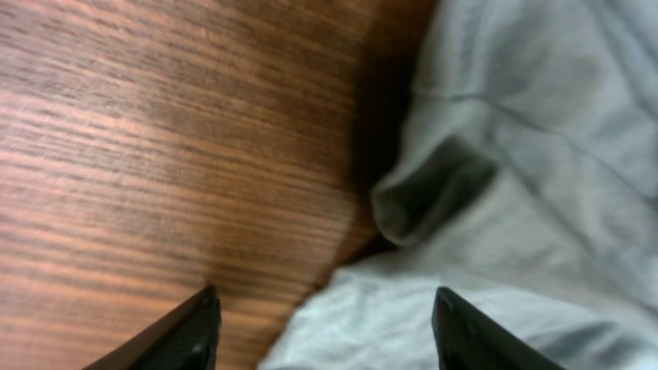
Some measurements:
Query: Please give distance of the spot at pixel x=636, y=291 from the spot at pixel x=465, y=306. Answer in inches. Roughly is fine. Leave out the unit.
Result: 4
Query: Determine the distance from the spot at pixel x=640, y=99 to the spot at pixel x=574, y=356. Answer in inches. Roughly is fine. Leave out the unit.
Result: 5
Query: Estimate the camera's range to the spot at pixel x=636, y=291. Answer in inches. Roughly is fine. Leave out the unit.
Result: 5
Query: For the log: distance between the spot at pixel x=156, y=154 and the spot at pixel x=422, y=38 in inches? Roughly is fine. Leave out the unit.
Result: 2
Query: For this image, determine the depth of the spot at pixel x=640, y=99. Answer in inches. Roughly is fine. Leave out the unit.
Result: 3
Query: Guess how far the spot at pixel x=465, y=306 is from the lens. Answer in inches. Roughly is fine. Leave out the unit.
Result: 3
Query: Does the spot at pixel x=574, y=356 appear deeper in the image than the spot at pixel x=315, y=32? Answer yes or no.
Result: Yes.
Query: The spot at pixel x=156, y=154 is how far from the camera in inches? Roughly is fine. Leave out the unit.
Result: 3
